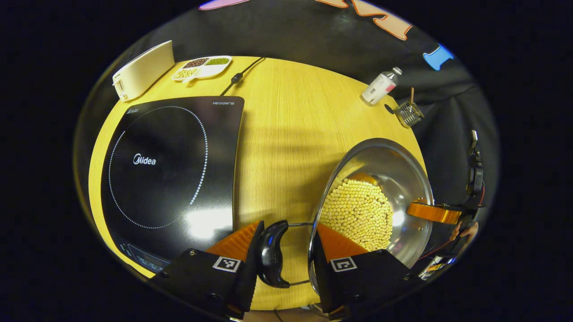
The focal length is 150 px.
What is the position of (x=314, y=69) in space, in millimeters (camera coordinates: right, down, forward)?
(95, -366, 385)

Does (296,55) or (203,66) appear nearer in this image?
(203,66)

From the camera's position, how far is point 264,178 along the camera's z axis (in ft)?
0.710

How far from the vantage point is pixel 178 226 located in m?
0.114

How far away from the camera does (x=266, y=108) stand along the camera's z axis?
267mm

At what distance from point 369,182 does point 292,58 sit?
48.4 centimetres

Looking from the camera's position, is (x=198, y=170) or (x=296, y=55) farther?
(x=296, y=55)

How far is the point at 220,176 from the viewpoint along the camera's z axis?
15.2 centimetres

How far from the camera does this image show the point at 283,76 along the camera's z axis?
1.061 ft

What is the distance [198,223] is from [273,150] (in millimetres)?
171

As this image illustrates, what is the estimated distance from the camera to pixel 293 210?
20.8cm

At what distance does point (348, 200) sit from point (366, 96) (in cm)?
37.5

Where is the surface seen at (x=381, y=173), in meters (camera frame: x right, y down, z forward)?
(0.160, 0.019, 0.204)

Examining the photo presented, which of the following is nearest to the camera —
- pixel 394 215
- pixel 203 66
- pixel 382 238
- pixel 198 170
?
pixel 198 170

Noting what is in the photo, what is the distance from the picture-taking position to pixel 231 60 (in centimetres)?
30.4

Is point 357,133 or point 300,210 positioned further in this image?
point 357,133

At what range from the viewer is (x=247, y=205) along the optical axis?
0.195m

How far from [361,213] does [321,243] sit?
0.420 ft

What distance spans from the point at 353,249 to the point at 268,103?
0.989 feet

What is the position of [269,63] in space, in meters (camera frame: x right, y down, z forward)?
(-0.054, -0.351, 0.339)

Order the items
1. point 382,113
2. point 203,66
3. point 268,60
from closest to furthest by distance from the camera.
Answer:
point 203,66 < point 268,60 < point 382,113

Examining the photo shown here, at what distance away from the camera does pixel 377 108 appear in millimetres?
394

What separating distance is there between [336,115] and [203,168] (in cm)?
30.5
